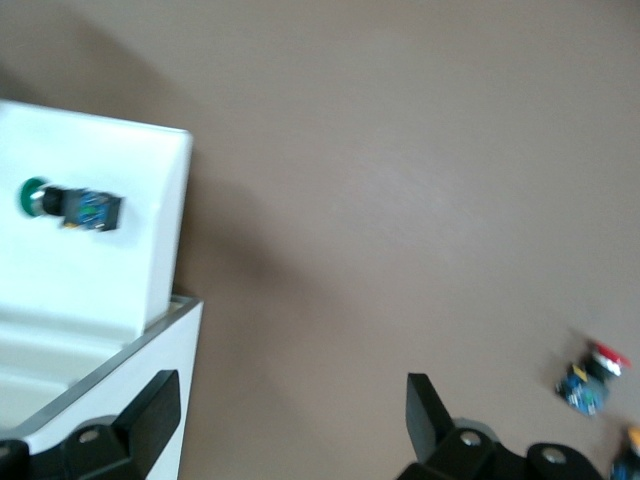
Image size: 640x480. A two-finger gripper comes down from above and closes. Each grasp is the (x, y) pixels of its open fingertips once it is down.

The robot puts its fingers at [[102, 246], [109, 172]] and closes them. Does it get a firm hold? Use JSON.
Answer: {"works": true}

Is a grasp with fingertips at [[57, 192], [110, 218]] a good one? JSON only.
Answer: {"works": false, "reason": "too_narrow"}

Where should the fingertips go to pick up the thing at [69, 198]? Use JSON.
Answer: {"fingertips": [[79, 234], [87, 176]]}

